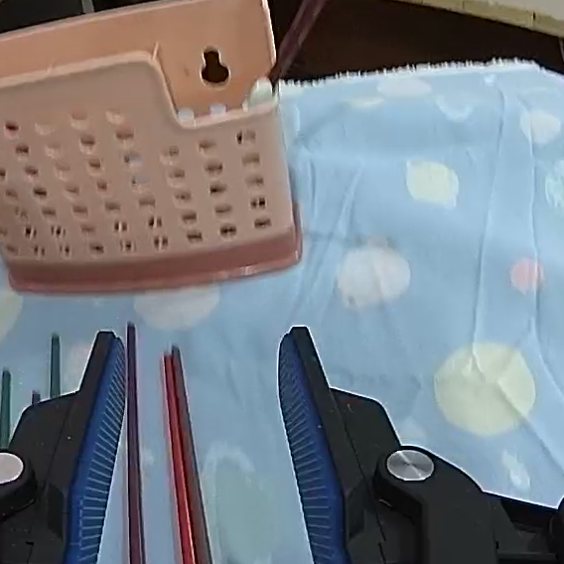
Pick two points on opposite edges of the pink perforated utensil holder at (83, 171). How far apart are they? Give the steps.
True size ≈ 15.9 cm
Edge pixels: (85, 16), (134, 289)
Apparent size = sqrt((134 - 85)^2 + (289 - 16)^2) = 277 px
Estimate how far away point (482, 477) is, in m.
0.231
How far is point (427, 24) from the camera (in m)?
0.655
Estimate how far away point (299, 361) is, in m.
0.110
